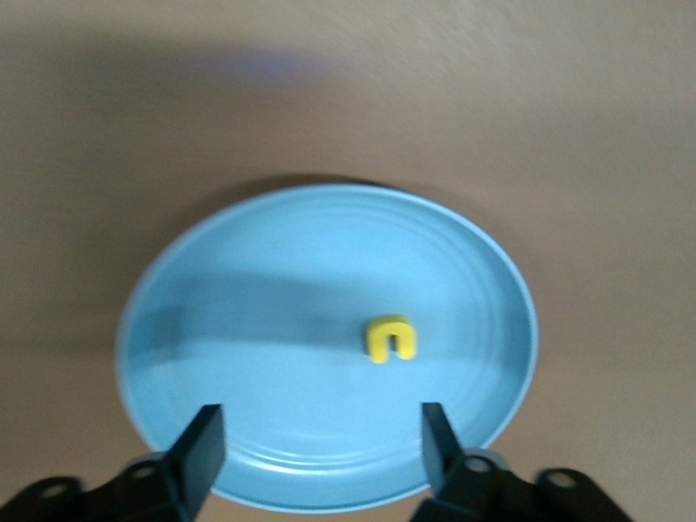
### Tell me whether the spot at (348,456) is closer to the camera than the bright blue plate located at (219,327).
no

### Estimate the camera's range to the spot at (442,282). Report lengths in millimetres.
203 mm

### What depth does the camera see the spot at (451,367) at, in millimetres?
227 mm

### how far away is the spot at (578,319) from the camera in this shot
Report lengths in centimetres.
23.0 cm

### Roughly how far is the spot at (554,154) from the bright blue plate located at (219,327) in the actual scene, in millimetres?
175 mm

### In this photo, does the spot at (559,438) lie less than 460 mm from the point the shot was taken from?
yes

